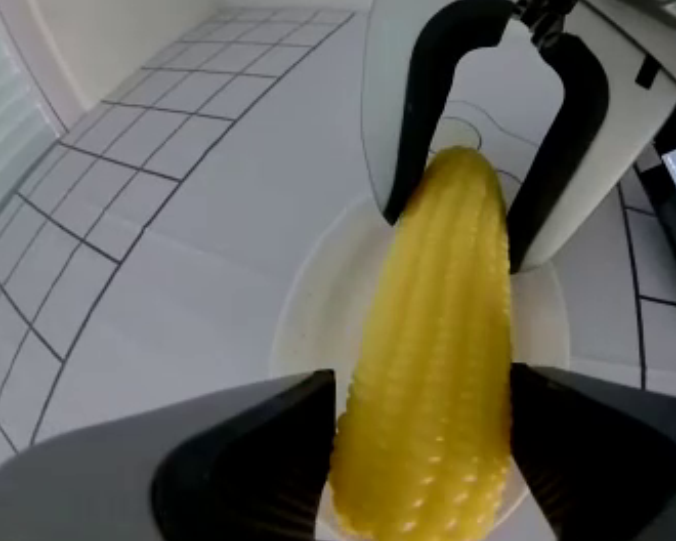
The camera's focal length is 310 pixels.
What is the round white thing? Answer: It is a plate.
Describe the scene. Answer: A yellow corn cob is held up by a gripper with black-padded fingers, above a round white plate. The plate sits on a white surface marked with dark grid lines. Other black-padded jaws reach in from the bottom of the view.
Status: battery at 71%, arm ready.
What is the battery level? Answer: 71%
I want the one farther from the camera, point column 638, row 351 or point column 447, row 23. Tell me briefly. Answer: The more distant is point column 638, row 351.
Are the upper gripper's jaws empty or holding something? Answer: Holding something
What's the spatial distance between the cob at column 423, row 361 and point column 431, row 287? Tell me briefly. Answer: Best guess: 0.029 metres.
